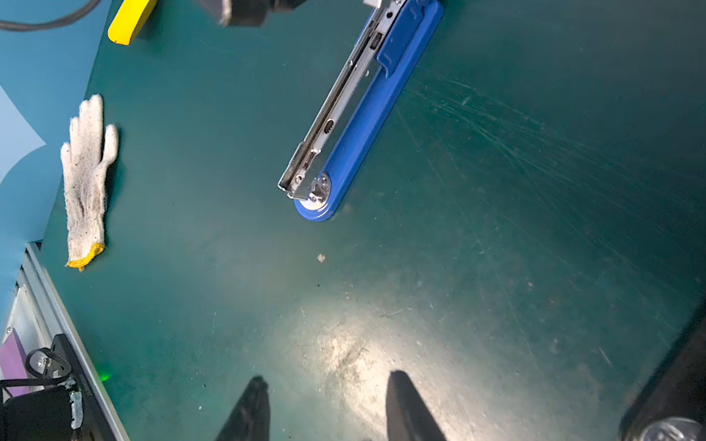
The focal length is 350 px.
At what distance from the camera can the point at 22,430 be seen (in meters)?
0.342

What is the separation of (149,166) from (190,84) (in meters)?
0.100

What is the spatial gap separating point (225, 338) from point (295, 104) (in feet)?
0.610

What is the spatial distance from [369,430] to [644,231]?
169mm

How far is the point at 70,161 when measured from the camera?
0.471 metres

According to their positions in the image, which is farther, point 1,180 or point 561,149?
point 1,180

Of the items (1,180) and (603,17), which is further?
(1,180)

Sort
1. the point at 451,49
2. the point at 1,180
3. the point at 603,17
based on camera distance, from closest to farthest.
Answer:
the point at 603,17 < the point at 451,49 < the point at 1,180

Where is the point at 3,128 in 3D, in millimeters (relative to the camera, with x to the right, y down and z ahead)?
(-516, -126, 467)

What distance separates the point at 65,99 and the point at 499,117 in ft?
2.071

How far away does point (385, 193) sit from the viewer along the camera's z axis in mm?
225

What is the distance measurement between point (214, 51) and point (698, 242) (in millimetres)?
363

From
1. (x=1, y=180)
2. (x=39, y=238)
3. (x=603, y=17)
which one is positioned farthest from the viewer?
(x=39, y=238)

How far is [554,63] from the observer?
181mm

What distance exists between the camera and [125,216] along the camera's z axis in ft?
1.287

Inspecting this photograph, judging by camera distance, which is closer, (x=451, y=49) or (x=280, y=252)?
(x=451, y=49)

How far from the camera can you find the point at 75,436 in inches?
15.00

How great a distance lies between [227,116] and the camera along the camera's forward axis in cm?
30.9

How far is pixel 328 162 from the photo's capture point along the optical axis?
0.222 m

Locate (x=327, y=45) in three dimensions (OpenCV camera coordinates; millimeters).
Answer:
(-20, -124, 256)

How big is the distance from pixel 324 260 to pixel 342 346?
0.052 meters

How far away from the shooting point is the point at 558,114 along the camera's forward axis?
0.180m

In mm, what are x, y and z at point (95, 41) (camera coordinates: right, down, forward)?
(-407, -265, 503)
